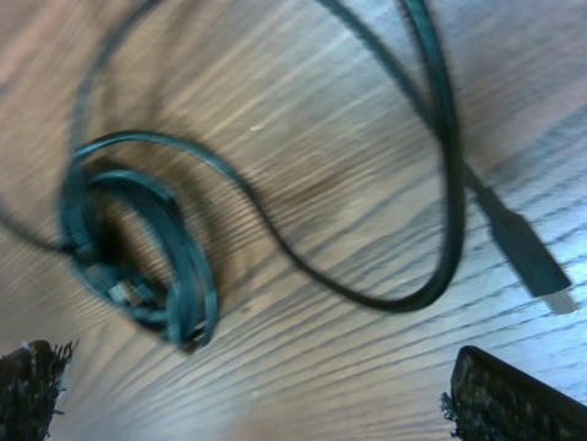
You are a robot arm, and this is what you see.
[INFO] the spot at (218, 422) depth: 266 mm.
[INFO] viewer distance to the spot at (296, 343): 213 mm.
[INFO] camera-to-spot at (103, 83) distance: 191 mm.
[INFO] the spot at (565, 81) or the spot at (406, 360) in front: The spot at (565, 81).
